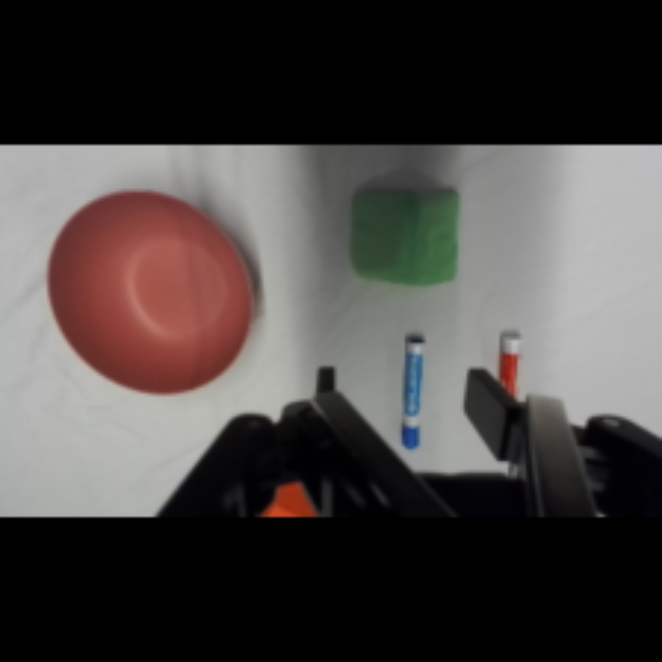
**Locate the blue marker with one point. (Use can't see it if it's out of view.)**
(415, 388)

**Locate a red marker and estimate the distance from the camera (centimeters). (Use can't see it if it's out of view.)**
(509, 359), 35.9 cm

**The point at (223, 226) and the green block seen at (406, 231): distance? (Use can't see it if it's out of view.)**
about 17.4 cm

